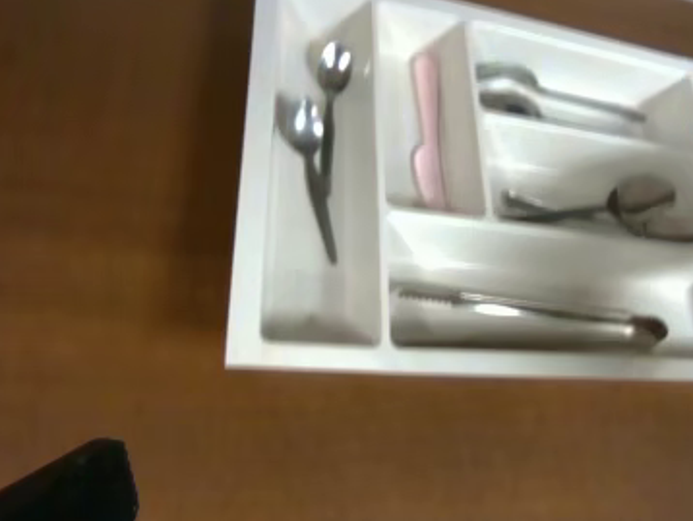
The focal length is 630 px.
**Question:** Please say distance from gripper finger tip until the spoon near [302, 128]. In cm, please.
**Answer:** About 40.0 centimeters from the spoon near [302, 128].

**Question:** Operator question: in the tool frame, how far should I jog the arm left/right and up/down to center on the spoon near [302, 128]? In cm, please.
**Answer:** It's 9.8 centimeters left and 5.4 centimeters down.

